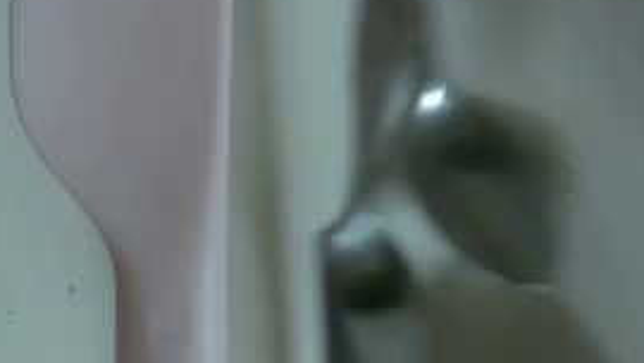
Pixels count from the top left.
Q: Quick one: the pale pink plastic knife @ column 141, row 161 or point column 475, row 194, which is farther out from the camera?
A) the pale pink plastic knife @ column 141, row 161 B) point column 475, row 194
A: B)
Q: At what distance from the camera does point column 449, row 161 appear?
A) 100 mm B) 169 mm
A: B)
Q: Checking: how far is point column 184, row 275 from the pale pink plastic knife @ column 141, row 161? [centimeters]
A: 1.3 cm
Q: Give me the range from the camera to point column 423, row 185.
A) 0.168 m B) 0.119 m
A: A)
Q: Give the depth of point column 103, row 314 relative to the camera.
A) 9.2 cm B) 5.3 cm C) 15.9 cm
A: C)
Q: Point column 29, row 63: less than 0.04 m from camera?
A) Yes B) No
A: B)
